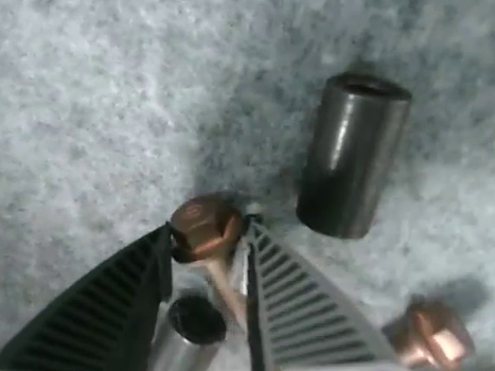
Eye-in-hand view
[request] Suppose each object is pasted where the other one was. Is the grey sleeve at (182, 353) now to the right or left of the black sleeve at (352, 155)?
[reply] right
[request] If this photo were rotated a quarter turn clockwise, which part would the black sleeve at (352, 155) end up in, bottom or top?
[reply] bottom
[request] If you read the image row by row starting at the top edge, which of the black sleeve at (352, 155) or the copper bolt at (204, 219) comes up first?
[reply] the black sleeve
[request] If the picture loses rows of pixels from its bottom, does the copper bolt at (204, 219) outlast the grey sleeve at (182, 353)?
[reply] yes
